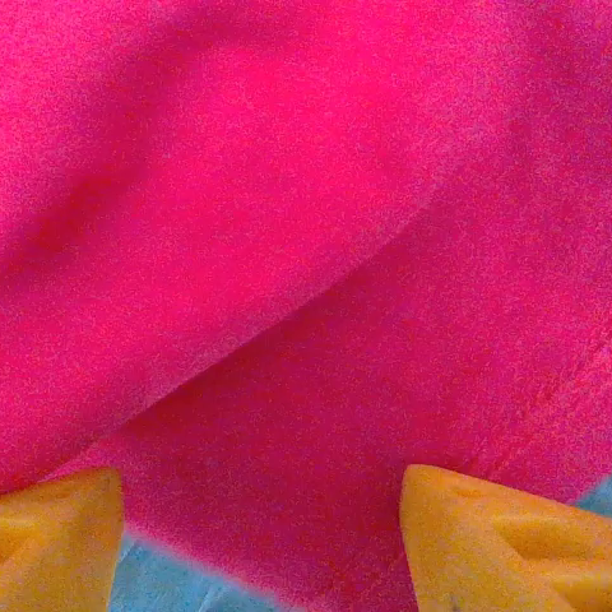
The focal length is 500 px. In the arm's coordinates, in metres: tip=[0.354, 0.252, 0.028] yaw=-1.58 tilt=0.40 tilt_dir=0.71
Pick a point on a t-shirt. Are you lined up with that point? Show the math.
T-shirt: pixel (230, 230)
Spot straight below the gripper: (268, 474)
Offset right in the image ≈ -0.003 m
Offset up in the image ≈ 0.048 m
Image right, in the arm's axes = (cos(yaw), sin(yaw)) = (cos(-1.58), sin(-1.58)) = (-0.009, -1.000)
Image up, in the arm's axes = (-sin(yaw), cos(yaw)) = (1.000, -0.009)
Move = offset right × image right + offset up × image up = -0.003 × (-0.009, -1.000) + 0.048 × (1.000, -0.009) = (0.048, 0.003) m
Goal = tip + move = (0.354, 0.252) + (0.048, 0.003) = (0.402, 0.255) m
Length of the move = √(0.048² + 0.003²) = 0.048 m
Lined up (within 0.02 m)? 0.048 ≥ 0.02, so no
